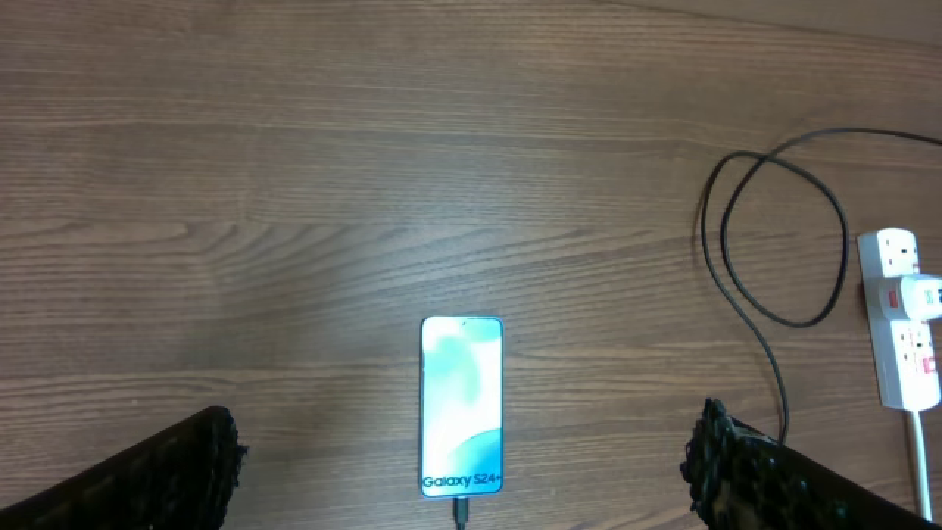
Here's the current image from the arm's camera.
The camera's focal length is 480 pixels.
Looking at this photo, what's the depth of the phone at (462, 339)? 43.9 cm
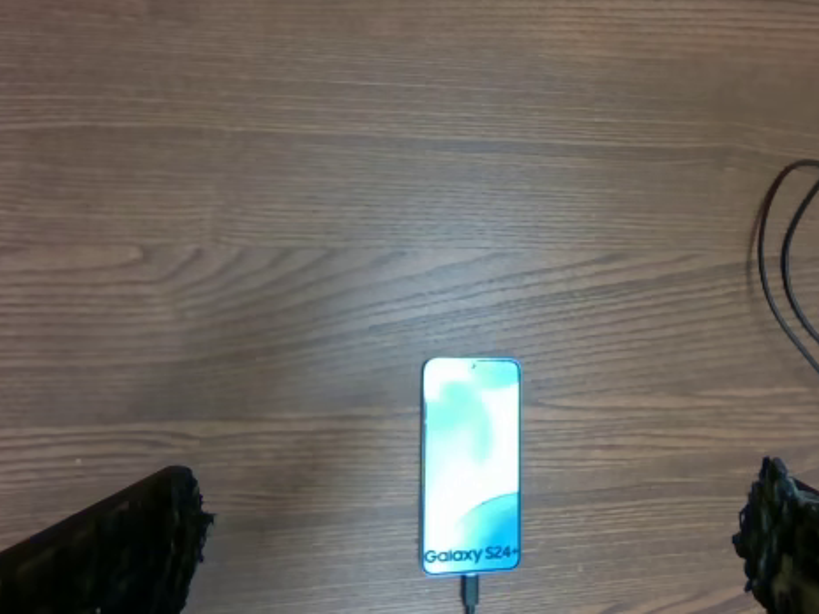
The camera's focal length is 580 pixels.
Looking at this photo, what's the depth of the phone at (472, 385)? 43.9 cm
